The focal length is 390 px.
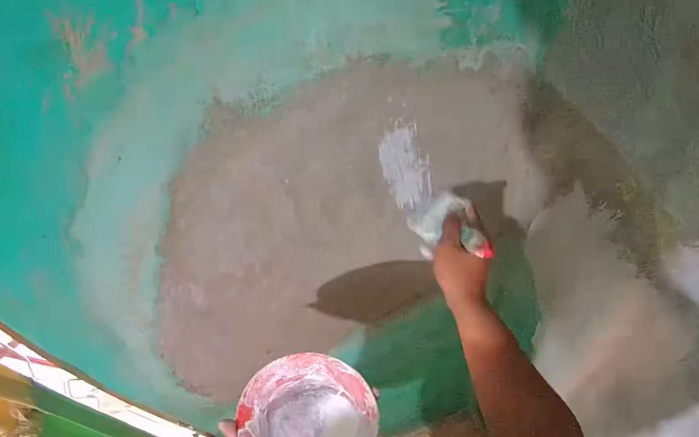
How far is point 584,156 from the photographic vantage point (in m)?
0.434

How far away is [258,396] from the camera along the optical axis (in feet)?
1.234

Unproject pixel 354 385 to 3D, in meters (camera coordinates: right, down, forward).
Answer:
(0.006, 0.171, 0.368)

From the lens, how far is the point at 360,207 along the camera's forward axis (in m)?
0.506

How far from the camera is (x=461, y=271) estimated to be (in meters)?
0.410

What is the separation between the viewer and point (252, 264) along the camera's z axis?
1.587 feet

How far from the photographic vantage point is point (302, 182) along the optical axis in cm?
43.6

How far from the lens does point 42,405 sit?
416 mm

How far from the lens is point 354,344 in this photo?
74.4 centimetres

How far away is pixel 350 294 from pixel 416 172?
0.244 m

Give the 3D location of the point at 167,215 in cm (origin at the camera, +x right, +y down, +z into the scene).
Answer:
(-19.3, -0.9, 37.9)

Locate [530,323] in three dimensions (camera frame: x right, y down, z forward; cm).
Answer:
(39.2, 21.3, 74.2)

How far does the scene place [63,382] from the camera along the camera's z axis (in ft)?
1.666
